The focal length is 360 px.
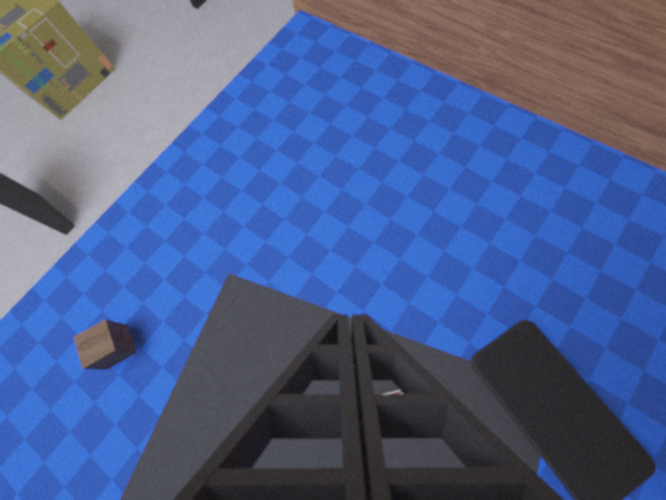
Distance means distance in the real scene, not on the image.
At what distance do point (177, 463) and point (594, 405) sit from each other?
1.272 ft

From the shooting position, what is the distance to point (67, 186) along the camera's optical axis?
144.1cm

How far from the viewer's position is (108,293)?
41.8 centimetres

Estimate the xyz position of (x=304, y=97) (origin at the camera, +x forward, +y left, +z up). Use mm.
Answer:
(485, 38, 204)

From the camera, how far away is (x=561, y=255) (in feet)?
1.234

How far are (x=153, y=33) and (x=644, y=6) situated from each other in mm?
1950

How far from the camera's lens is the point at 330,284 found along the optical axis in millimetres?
392

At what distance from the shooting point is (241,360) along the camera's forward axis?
1.230 ft

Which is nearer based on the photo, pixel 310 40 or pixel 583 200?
pixel 583 200

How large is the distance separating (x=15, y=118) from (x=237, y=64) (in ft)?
3.344

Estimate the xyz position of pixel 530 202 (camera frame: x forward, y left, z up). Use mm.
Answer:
(400, -217, 52)

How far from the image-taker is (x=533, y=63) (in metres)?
0.388

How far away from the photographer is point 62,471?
357mm

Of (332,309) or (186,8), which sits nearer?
(332,309)

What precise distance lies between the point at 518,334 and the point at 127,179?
1.500 metres

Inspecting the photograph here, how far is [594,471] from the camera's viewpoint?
0.996ft

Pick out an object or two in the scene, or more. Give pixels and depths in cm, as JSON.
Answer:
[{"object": "phone", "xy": [562, 416], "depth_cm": 32.0}, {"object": "block", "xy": [104, 345], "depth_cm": 36.0}]

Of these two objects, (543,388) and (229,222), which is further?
(229,222)
